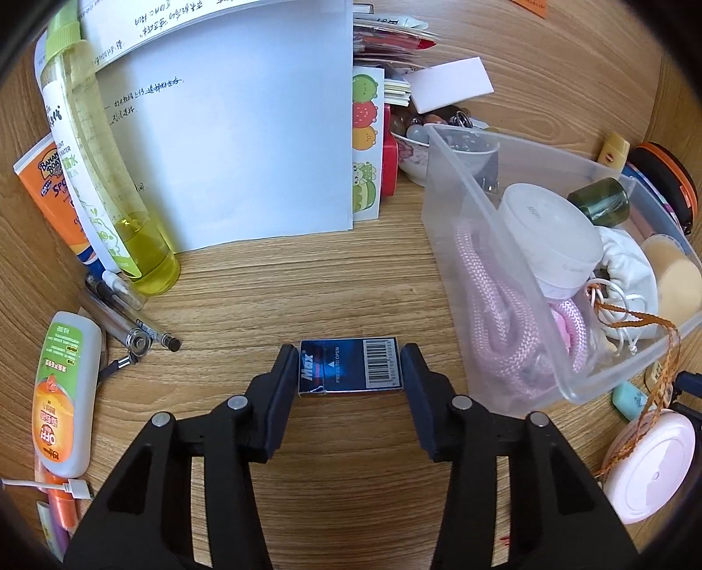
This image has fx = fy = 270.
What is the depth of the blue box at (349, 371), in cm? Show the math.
Physical size ≈ 2.5 cm
Edge pixels: (348, 337), (350, 393)
Apparent size = √((350 − 348)² + (393 − 337)²) = 56 px
Distance = focal length × physical size / apparent size = 270 × 2.5 / 56 = 12.1 cm
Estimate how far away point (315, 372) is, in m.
0.114
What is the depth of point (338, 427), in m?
0.107
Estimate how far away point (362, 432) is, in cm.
10.5
